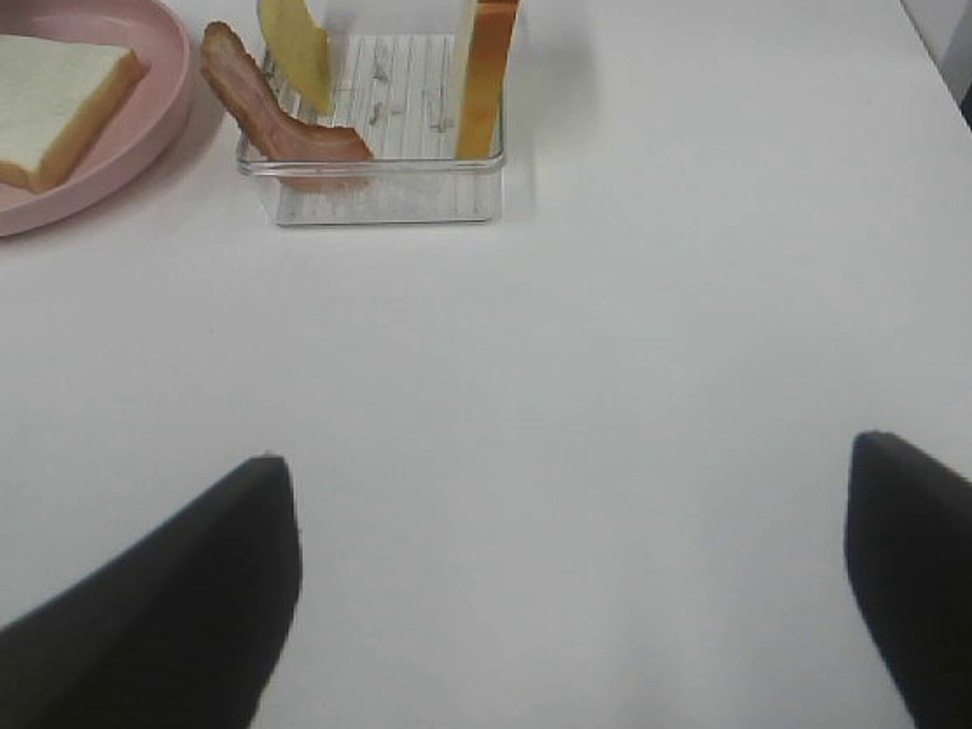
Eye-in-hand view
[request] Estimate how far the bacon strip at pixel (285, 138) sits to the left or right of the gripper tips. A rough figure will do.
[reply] Left by 132 millimeters.
